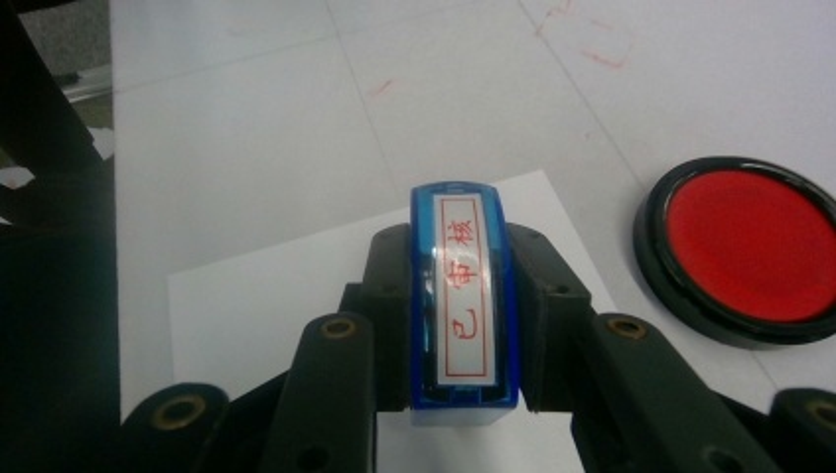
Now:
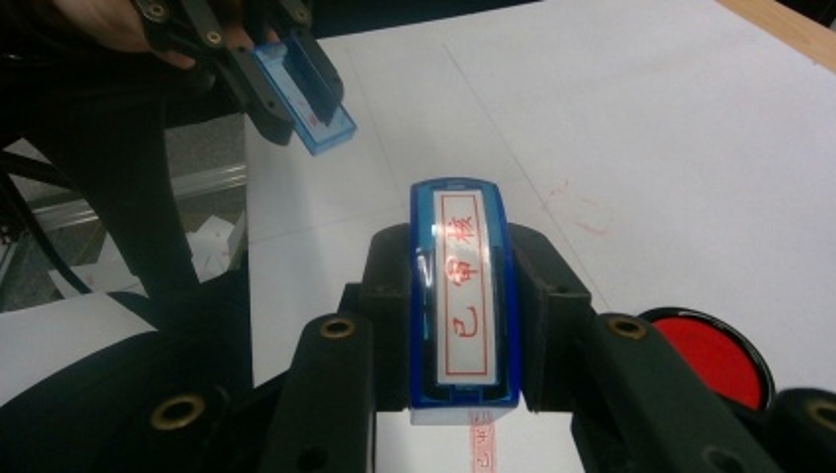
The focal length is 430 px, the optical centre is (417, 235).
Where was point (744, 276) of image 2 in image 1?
[812, 117]
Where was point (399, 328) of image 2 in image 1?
on the gripper
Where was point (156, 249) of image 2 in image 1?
[36, 128]
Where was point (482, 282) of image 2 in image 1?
moved
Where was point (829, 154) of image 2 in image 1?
out of view
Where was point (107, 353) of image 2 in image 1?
out of view
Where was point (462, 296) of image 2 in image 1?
moved
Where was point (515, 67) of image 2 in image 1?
out of view
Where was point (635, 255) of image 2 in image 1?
[664, 92]
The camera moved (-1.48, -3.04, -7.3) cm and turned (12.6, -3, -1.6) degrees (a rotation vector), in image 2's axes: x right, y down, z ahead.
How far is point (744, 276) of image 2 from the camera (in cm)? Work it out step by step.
In image 1: (812, 117)
Lens distortion: small
Corrected for the turn = (812, 117) rotated by (-12.6, 3, 1.6) degrees = (843, 222)
Disparity in x = 843 - 744 = 99 px
Pixels from centre = 843 - 417 = 426 px
Depth = (focal length * move right - pixels from centre * move ahead) / disparity = (430 * (-1.48) - 426 * (-7.3)) / 99 = (-636.4 - (-3109.8)) / 99 = 2473.4 / 99 = 25.0 cm
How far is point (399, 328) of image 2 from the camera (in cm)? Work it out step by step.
In image 1: it moves with the camera, so can't triangulate
Depth: about 7.3 cm
